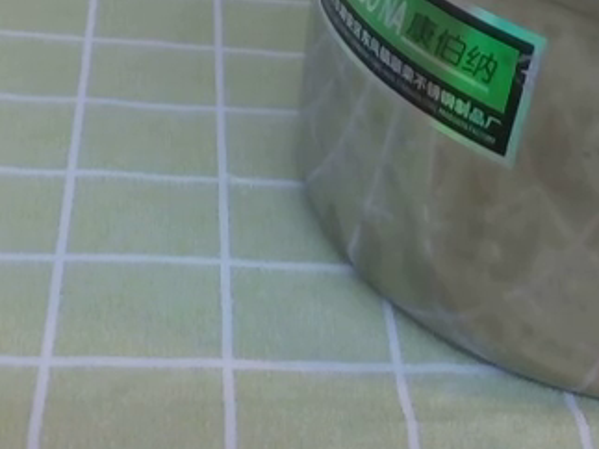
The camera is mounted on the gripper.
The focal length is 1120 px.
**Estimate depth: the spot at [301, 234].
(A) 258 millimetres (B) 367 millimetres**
B

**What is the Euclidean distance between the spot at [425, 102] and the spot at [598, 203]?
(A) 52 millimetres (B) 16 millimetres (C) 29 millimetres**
A

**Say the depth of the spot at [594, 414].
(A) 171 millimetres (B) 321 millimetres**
B

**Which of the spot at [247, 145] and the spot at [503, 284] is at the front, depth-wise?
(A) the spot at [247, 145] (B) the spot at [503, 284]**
B

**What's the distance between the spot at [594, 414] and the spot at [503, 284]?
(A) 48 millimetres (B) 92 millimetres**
A

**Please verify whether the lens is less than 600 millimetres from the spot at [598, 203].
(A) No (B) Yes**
B

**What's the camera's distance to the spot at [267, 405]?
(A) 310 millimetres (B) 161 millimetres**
A

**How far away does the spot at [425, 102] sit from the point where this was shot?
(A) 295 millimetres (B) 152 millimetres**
A

